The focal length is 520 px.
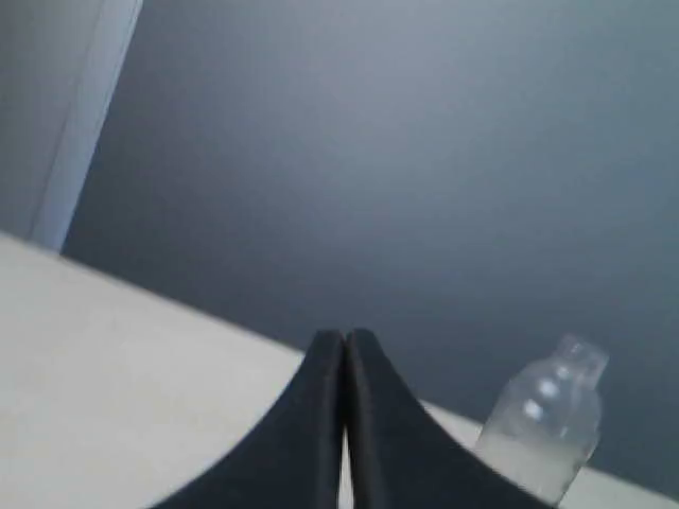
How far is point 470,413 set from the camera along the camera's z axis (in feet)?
3.450

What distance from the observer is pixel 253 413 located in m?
0.586

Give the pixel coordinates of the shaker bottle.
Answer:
(543, 433)

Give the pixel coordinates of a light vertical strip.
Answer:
(86,116)
